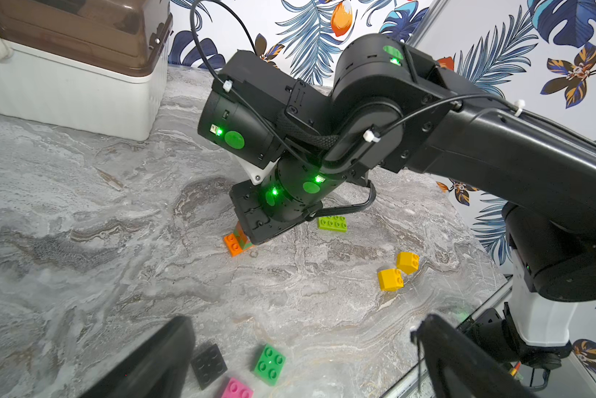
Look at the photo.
Query: How should the gripper move laterally to back off from the green square brick at (271, 363): to the right or to the left?
Result: Right.
Query: Considering only vertical motion in the image, which direction moves the gripper away from the pink square brick at (237, 396)?
Result: Up.
Query: the spot where the green square brick at (271, 363) is: what camera-relative move (left/right, up/down, forward/back) gets the pink square brick at (237, 396) there?
Result: Right by 3.5 cm, up by 1.7 cm, forward by 3.0 cm.
